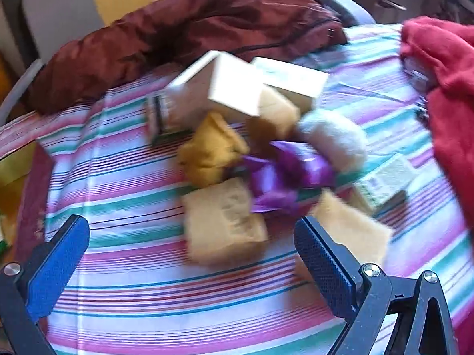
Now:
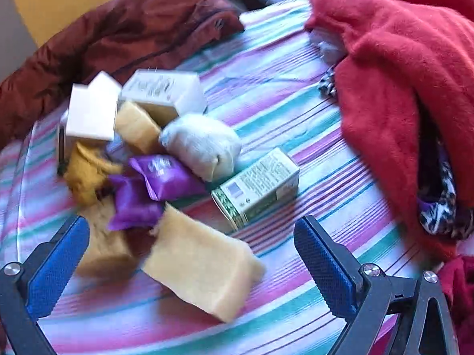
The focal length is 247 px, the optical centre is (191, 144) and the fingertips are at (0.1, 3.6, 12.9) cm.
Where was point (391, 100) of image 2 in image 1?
out of view
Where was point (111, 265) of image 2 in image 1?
[242, 251]
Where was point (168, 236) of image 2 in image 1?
[325, 221]
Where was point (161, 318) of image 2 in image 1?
[289, 311]
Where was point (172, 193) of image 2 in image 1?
[321, 180]
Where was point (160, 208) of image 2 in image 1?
[298, 194]
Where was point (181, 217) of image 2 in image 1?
[338, 203]
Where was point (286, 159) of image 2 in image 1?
[408, 163]
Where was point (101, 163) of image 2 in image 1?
[237, 140]
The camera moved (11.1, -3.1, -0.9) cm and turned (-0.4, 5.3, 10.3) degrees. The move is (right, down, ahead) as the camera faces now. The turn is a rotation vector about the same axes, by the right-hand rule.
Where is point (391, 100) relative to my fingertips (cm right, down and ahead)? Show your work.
Match in image 1: out of view, so can't triangulate
Depth by eye ≈ 16.0 cm
Right of the camera ≈ 17.6 cm
Down from the camera ≈ -3.9 cm
Offset = (right, down, depth) − fingertips = (17.6, -3.9, 16.0) − (0.1, 3.6, 12.9) = (17.5, -7.5, 3.1) cm
Would closing now pinch that exact spot? no
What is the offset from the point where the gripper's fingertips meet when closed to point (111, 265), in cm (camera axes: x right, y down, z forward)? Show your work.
Match in image 1: (242, 251)
Lens distortion: too large to triangulate
Depth by eye ≈ 19.6 cm
Right of the camera ≈ -7.3 cm
Down from the camera ≈ 11.0 cm
Offset = (right, down, depth) − fingertips = (-7.3, 11.0, 19.6) − (0.1, 3.6, 12.9) = (-7.4, 7.4, 6.7) cm
Would closing now pinch that exact spot? no
